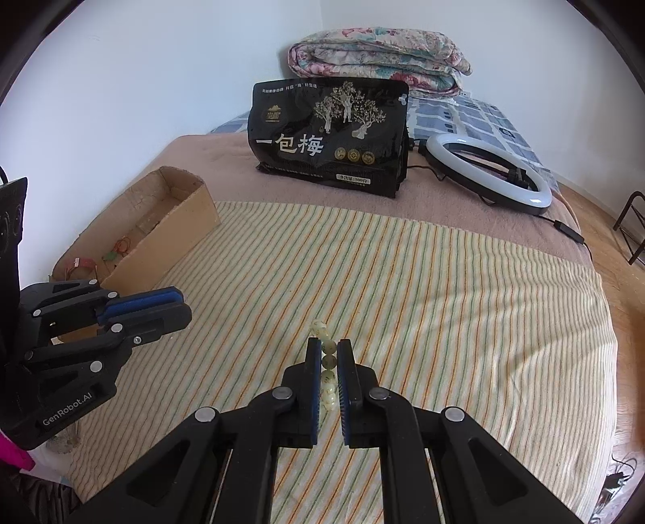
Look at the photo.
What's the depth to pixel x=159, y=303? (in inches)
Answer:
Approximately 5.0 in.
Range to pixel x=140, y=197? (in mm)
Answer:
About 302 mm from the camera.
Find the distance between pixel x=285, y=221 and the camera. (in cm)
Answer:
It's roughly 28.1 cm from the lens.
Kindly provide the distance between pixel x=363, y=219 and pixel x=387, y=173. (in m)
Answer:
Close to 0.070 m.
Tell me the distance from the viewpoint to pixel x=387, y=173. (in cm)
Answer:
27.5 cm or so.
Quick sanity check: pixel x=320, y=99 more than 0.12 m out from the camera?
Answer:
yes
